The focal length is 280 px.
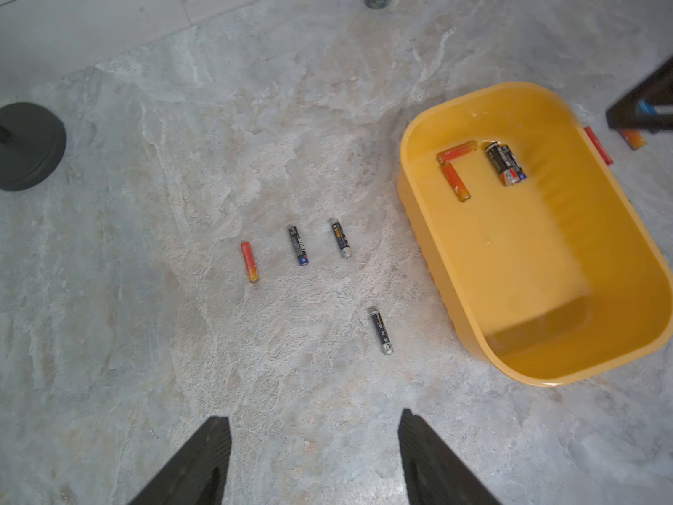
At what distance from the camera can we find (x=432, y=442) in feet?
0.250

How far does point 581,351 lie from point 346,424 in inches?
8.48

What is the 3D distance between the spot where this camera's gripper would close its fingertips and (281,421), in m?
0.204

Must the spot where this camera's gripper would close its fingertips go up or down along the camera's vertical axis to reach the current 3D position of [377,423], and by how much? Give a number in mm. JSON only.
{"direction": "down", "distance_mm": 98}

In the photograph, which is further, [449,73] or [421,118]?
[449,73]

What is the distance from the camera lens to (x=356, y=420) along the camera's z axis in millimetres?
266

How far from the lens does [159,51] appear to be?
1.232 feet

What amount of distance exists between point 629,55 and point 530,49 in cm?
11.4

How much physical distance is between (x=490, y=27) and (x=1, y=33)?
1.967 feet

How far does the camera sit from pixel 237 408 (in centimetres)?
26.7

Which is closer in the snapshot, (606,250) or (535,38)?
(606,250)

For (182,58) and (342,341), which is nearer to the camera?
(342,341)

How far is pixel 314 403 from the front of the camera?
0.269 meters

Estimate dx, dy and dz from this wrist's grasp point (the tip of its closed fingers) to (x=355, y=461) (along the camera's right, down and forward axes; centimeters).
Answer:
(2.3, 12.8, 16.4)

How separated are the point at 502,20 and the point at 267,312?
0.447 meters

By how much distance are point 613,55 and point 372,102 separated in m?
0.295

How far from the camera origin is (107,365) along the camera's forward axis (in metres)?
0.275

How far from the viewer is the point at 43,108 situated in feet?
1.110

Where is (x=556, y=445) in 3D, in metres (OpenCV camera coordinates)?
(0.199, 0.164, 0.265)

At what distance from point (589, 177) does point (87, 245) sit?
0.522 metres

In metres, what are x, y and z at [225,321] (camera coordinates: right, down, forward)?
(-0.118, 0.069, 0.288)

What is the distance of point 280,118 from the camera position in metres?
0.350

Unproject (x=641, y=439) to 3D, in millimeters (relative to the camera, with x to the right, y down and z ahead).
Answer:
(273, 158, 269)

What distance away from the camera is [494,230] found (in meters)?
0.313

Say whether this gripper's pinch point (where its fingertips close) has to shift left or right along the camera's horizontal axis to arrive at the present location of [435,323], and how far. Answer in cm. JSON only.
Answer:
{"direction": "right", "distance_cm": 10.5}
